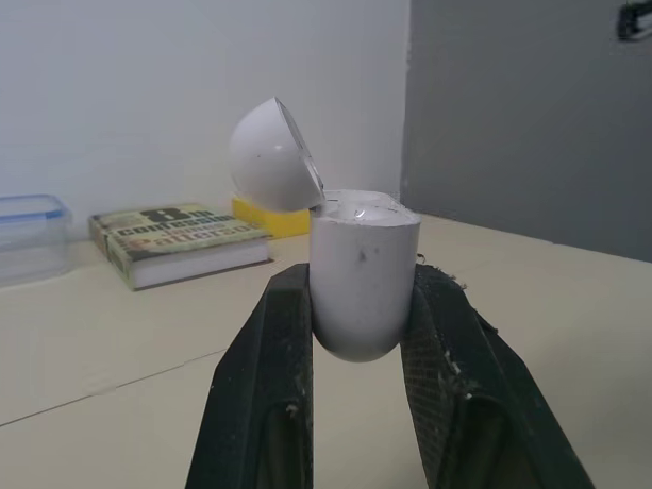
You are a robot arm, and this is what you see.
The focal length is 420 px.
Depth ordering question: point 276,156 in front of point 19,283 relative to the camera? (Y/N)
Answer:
Y
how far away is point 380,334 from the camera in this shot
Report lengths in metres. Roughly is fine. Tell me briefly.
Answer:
Looks like 0.08 metres.
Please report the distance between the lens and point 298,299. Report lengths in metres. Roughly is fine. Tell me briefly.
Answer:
Somewhere near 0.08 metres.
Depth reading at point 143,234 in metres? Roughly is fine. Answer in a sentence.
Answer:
Its depth is about 0.52 metres.
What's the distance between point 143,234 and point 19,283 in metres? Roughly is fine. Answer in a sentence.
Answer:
I'd say 0.14 metres.
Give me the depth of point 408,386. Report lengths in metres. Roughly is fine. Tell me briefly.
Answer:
Looks like 0.08 metres.
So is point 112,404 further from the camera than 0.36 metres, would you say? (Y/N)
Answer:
N
